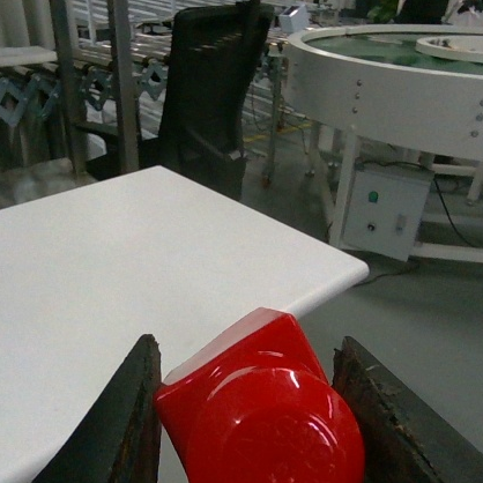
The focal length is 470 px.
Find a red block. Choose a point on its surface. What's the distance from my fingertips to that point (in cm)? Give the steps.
Where the fingertips would meet: pixel (246, 362), depth: about 10.1 cm
Red block: pixel (262, 443), depth: about 6.9 cm
Ahead = object depth - fingertip depth = 6.9 - 10.1 = -3.2 cm
Right of the fingertips: about 0.0 cm
Down from the fingertips: about 0.5 cm
Total distance = sqrt(ahead^2 + right^2 + down^2) = sqrt((-3.2)^2 + 0.0^2 + 0.5^2) = 3.2 cm
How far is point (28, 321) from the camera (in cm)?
52.1
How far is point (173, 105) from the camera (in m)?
1.353
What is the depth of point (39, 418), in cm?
40.6
